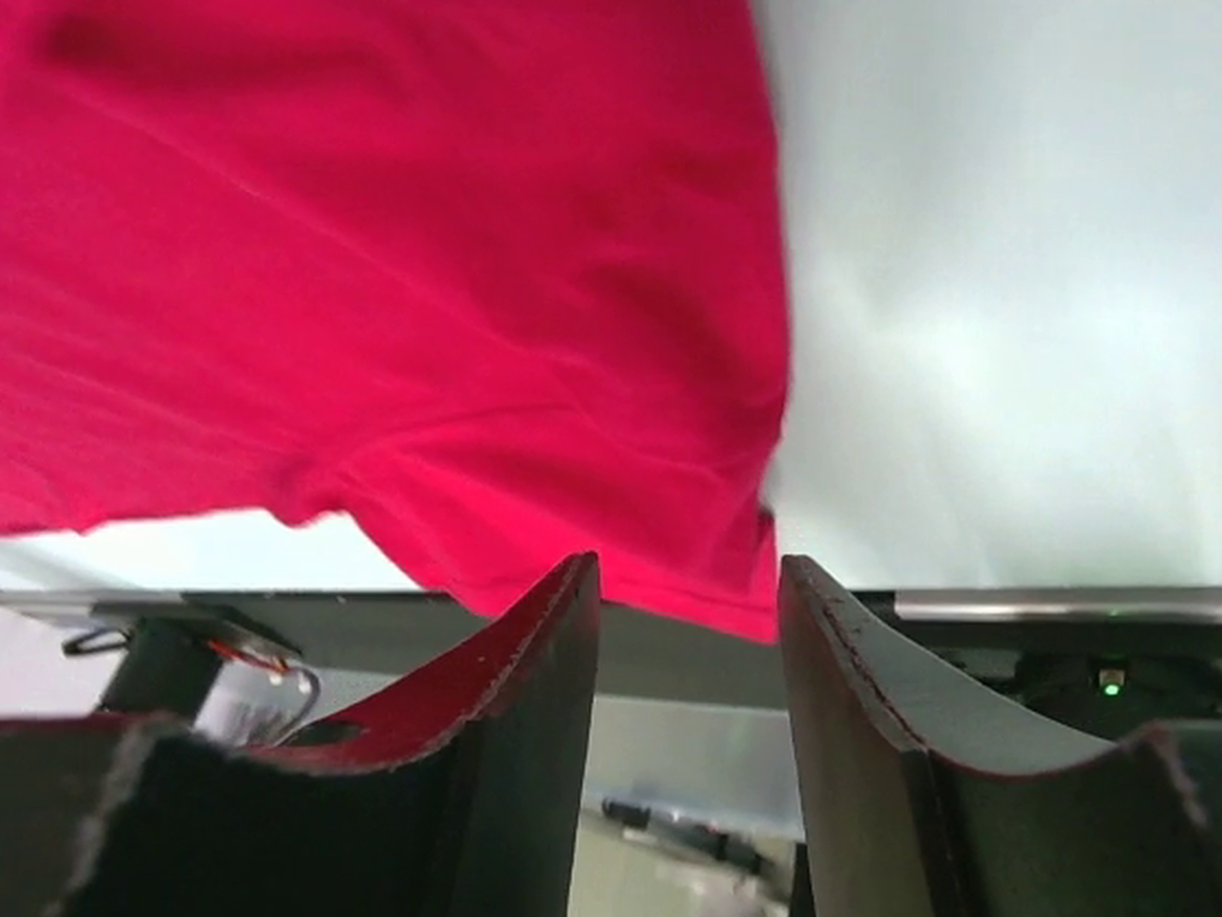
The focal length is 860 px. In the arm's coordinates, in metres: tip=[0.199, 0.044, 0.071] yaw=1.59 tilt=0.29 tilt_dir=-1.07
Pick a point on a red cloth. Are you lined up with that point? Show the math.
Red cloth: pixel (387, 230)
Going straight down, the gripper lands at: (761, 272)
Error right in the picture ≈ -0.083 m
Error up in the picture ≈ 0.000 m
Picture right, in the arm's axes = (cos(yaw), sin(yaw)) = (cos(1.59), sin(1.59)) = (-0.019, 1.000)
Picture up, in the arm's axes = (-sin(yaw), cos(yaw)) = (-1.000, -0.019)
Move = error right · picture right + error up · picture up = -0.083 · (-0.019, 1.000) + 0.000 · (-1.000, -0.019) = (0.002, -0.083) m
Goal = tip + move = (0.199, 0.044) + (0.002, -0.083) = (0.201, -0.039) m
Length of the move = √(0.002² + (-0.083)²) = 0.083 m
Lined up (within 0.02 m)? 0.083 ≥ 0.02, so no
